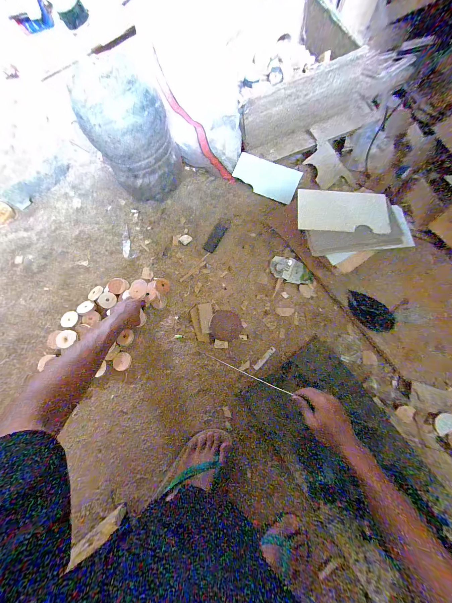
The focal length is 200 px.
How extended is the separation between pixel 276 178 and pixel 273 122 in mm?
177

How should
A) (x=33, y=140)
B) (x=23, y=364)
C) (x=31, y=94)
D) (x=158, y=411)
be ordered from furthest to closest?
(x=31, y=94) → (x=33, y=140) → (x=23, y=364) → (x=158, y=411)

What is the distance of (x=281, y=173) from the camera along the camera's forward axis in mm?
757

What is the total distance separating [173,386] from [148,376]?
7.9 cm

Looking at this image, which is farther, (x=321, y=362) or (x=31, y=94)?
(x=31, y=94)

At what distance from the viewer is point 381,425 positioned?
17.60 inches

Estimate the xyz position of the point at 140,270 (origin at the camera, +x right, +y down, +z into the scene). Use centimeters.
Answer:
(-29.7, -10.8, 71.3)

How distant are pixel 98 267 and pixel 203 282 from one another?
1.225 ft

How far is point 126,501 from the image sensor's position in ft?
1.53

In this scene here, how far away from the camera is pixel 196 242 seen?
2.400 feet

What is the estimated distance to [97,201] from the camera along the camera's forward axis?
808mm

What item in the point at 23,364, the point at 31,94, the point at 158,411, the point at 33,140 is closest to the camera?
the point at 158,411

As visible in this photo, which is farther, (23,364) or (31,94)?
(31,94)

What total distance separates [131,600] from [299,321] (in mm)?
665

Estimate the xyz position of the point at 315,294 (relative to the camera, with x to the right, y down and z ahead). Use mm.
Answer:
(275, -20, 629)

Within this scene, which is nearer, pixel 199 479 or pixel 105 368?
pixel 199 479

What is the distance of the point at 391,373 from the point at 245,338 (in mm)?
404

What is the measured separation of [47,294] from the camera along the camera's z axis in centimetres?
69.0

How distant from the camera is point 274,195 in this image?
0.75 m

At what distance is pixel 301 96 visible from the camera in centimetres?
68.0

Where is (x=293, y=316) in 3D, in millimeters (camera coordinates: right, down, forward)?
(207, 47, 627)

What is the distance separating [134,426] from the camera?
1.787 feet

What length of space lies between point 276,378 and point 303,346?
0.12 metres
